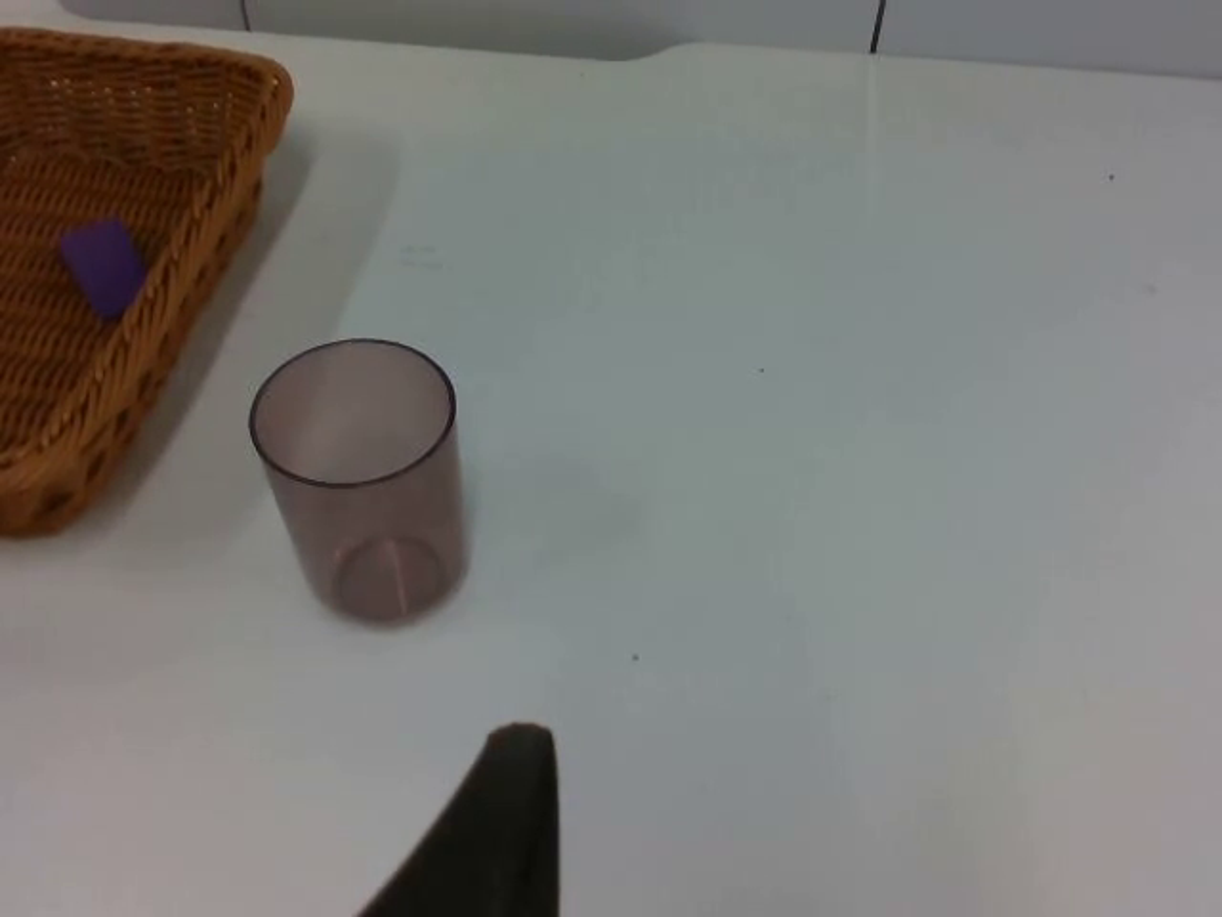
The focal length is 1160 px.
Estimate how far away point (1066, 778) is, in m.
0.42
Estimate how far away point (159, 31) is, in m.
0.74
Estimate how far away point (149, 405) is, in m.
0.50
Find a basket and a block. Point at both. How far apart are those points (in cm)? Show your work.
Basket: pixel (191, 287), depth: about 50.8 cm
Block: pixel (100, 266), depth: about 52.6 cm
Offset in the image plane: about 4.9 cm
Depth offset = 52.6 - 50.8 = 1.8 cm
Distance = sqrt(offset in the image plane^2 + depth offset^2) = sqrt(4.9^2 + 1.8^2) = 5.2 cm
